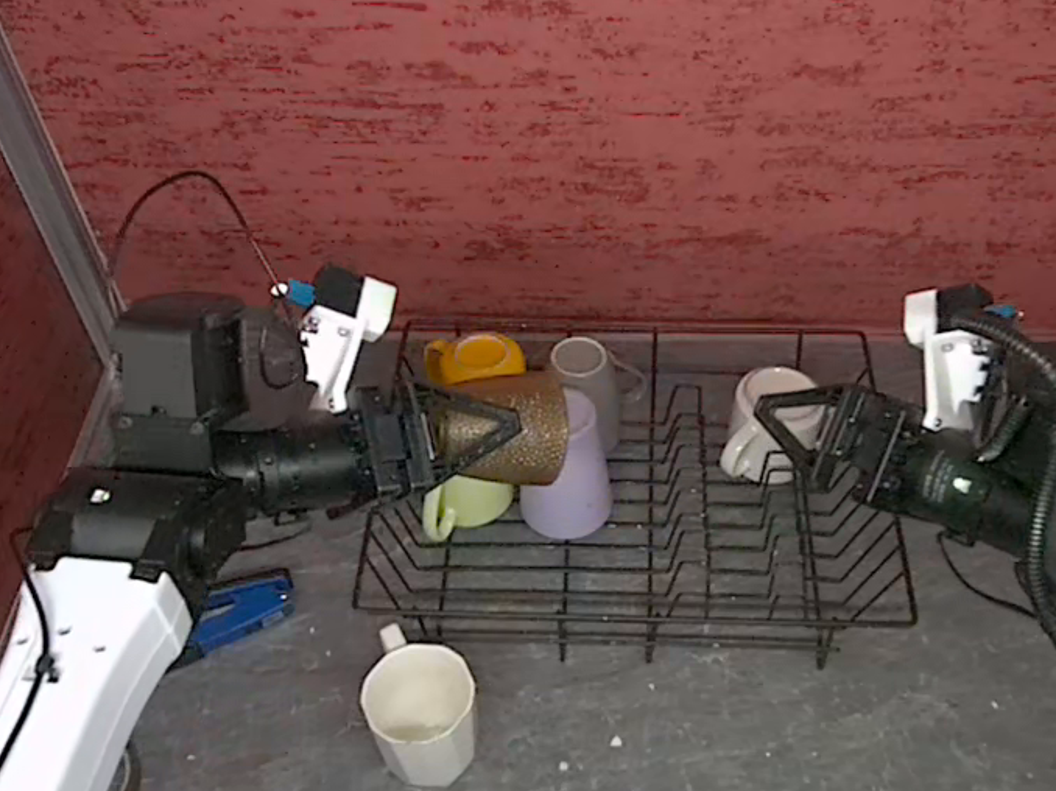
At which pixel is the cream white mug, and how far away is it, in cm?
(418, 699), 90.2 cm
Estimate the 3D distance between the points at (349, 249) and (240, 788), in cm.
55.3
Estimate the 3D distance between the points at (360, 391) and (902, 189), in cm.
69.0
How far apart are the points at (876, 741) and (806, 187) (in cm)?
53.5
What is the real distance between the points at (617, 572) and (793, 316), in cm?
39.1
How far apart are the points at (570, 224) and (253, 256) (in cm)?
34.0
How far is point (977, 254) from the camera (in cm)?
118.2
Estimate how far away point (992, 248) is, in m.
1.177
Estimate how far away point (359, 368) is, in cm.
65.9
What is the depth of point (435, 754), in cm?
83.7
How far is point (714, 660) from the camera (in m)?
0.996
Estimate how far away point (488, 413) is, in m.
0.687
